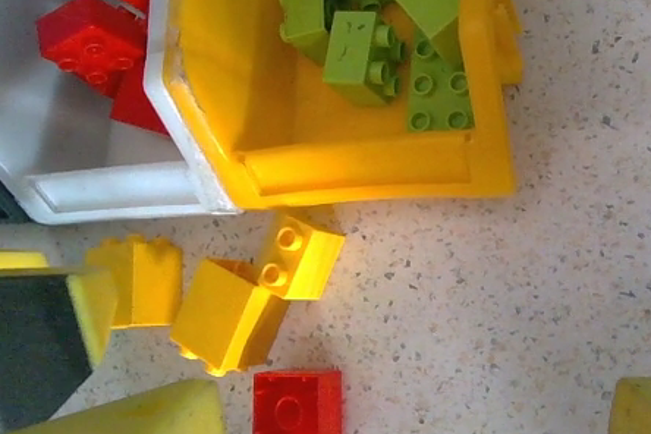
- Robot, how far are your fingertips from the yellow container at 376,167? Roughly is fine. Write numbers in words.
- One hundred thirty-three millimetres.
